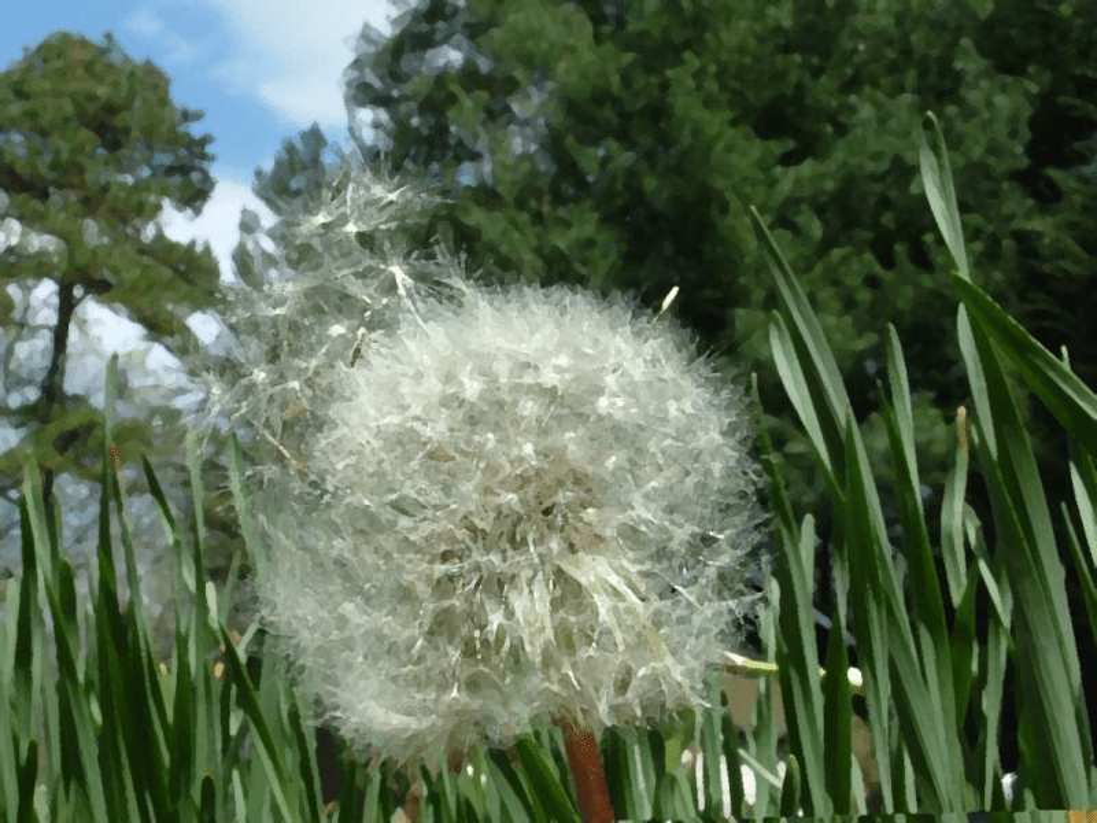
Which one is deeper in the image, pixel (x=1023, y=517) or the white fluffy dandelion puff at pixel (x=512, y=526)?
white fluffy dandelion puff at pixel (x=512, y=526)
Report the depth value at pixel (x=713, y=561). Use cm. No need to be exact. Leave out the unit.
12
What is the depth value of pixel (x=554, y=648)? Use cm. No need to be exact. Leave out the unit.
11
